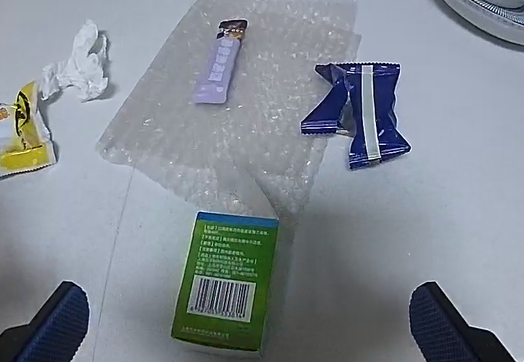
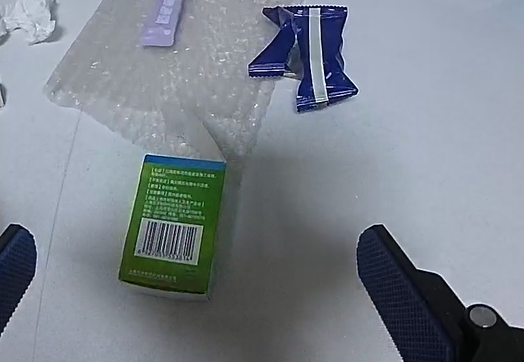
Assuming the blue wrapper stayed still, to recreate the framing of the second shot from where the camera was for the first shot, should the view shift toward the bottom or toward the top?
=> Toward the bottom.
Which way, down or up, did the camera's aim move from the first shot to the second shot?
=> Down.
